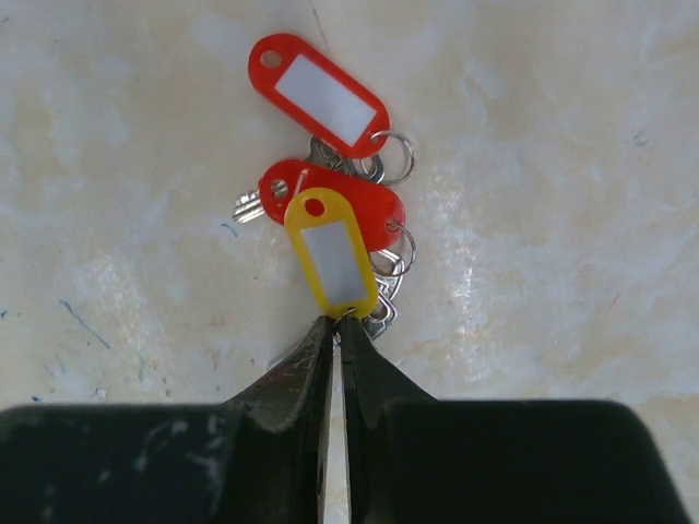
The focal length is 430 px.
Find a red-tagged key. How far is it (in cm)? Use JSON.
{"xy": [289, 71], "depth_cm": 13.0}
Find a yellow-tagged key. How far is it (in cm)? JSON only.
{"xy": [321, 226], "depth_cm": 13.7}
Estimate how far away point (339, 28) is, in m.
0.132
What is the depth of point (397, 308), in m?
0.154
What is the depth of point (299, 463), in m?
0.051
